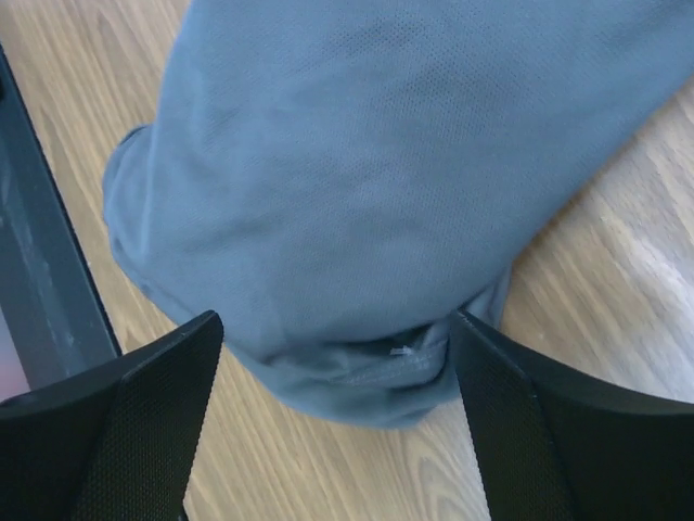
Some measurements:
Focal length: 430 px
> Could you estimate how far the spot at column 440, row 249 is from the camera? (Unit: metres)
0.155 m, roughly.
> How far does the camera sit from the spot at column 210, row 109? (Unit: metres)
That's 0.174 m.
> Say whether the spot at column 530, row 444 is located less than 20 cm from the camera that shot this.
yes
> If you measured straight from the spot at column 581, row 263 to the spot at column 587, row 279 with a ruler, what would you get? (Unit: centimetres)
That's roughly 0.7 cm.
